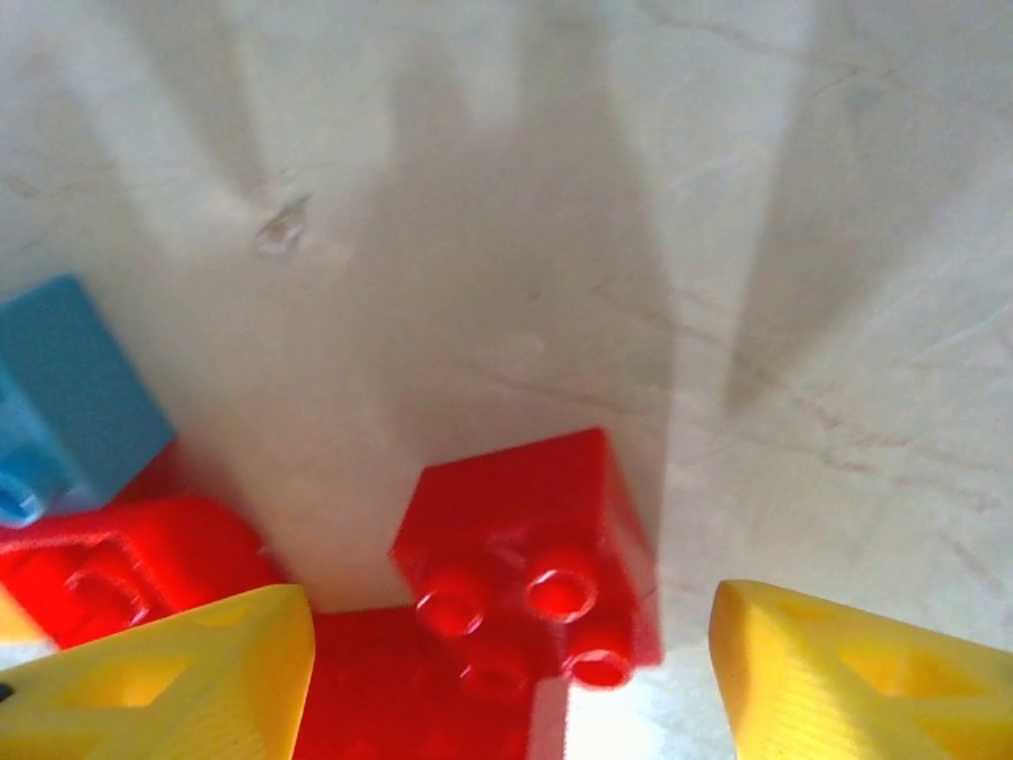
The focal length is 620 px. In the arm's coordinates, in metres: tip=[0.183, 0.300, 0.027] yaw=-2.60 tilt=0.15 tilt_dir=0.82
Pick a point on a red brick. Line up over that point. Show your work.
Red brick: at (529, 547)
Going straight down, the gripper lands at: (509, 616)
Offset right in the image ≈ 0.004 m
Offset up in the image ≈ 0.018 m
Image right, in the arm's axes = (cos(yaw), sin(yaw)) = (cos(-2.60), sin(-2.60)) = (-0.857, -0.516)
Image up, in the arm's axes = (-sin(yaw), cos(yaw)) = (0.516, -0.857)
Move = offset right · image right + offset up · image up = 0.004 · (-0.857, -0.516) + 0.018 · (0.516, -0.857) = (0.006, -0.017) m
Target = tip + move = (0.183, 0.300) + (0.006, -0.017) = (0.189, 0.283) m
Distance to move = √(0.006² + (-0.017)²) = 0.018 m
Lined up before the move (within 0.02 m)? 0.018 < 0.02, so yes
